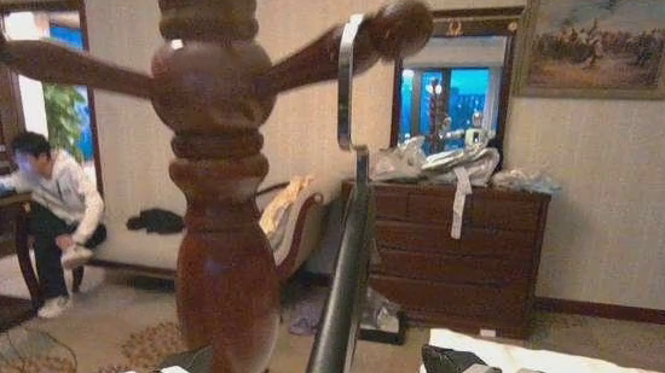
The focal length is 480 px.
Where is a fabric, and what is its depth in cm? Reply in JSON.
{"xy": [68, 192], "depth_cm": 309.7}
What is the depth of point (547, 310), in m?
3.27
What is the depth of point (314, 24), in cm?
323.6
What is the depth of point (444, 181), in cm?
283.0
